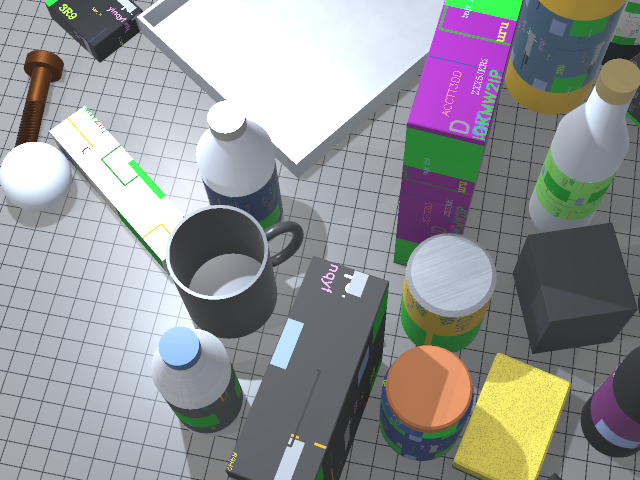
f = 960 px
viewer distance to the sponge seen at (511, 422): 820 mm
nearer the camera, the mug seen at (226, 265) or the spot at pixel (595, 145): The spot at pixel (595, 145)
estimated depth of the spot at pixel (231, 272): 908 mm
the box seen at (97, 23) depth value: 997 mm
Distance (the sponge seen at (511, 422), the box seen at (97, 23)): 574 mm
range to the spot at pixel (430, 1): 1026 mm
the spot at pixel (164, 206) depth from viewpoint: 900 mm
